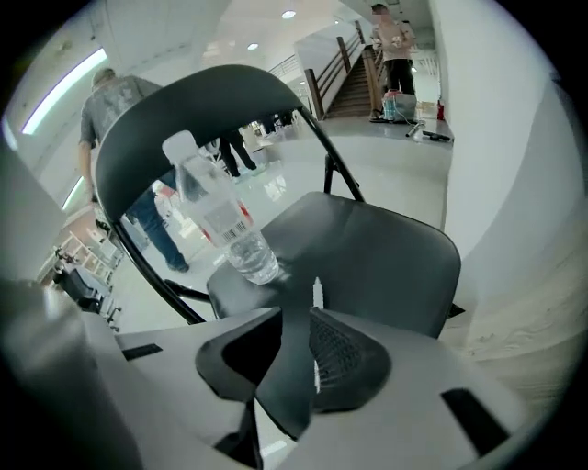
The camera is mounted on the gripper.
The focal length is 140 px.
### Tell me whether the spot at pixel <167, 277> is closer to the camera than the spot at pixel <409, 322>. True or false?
False.

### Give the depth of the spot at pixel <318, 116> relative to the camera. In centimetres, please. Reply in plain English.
It's about 275.0 centimetres away.

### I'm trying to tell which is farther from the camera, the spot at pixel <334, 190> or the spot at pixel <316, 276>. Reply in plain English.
My answer is the spot at pixel <334, 190>.

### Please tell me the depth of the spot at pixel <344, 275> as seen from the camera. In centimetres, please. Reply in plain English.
Around 19.1 centimetres.

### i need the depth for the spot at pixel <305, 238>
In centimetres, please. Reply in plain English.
I'd estimate 26.9 centimetres.

